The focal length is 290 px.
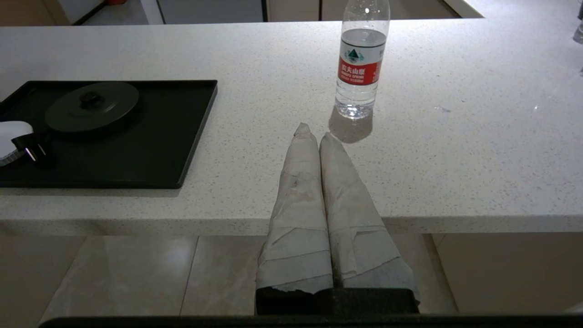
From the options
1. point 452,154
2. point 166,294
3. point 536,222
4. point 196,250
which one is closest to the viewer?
point 536,222

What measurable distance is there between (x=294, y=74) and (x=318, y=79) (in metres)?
0.050

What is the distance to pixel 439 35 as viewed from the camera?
2.171 feet

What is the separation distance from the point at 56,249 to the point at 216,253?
0.619 m

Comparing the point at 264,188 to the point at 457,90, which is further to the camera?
the point at 457,90

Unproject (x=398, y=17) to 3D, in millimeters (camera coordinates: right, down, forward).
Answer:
(535, -756, 1448)

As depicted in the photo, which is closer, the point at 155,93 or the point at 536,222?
the point at 536,222

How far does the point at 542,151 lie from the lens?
0.402 meters

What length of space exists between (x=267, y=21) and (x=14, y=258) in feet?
5.494

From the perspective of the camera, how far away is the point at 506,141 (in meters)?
0.416

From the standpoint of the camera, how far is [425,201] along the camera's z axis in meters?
0.350

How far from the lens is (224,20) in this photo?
1786 mm

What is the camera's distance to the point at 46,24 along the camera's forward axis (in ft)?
7.649

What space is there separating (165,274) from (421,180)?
1086mm

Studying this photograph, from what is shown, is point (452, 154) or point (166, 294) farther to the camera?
point (166, 294)

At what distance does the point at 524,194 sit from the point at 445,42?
1.387 feet

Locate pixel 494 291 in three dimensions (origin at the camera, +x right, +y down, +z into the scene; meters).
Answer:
(0.579, 0.354, 0.822)

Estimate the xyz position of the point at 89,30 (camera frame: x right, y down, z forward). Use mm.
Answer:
(-523, -354, 739)

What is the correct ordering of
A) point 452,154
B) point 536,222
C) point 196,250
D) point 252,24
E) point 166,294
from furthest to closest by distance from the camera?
point 196,250, point 166,294, point 252,24, point 452,154, point 536,222

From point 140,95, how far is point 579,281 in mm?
931

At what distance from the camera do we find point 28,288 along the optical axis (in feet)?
3.294

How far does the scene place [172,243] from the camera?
1.222m

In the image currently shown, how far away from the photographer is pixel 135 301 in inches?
42.19
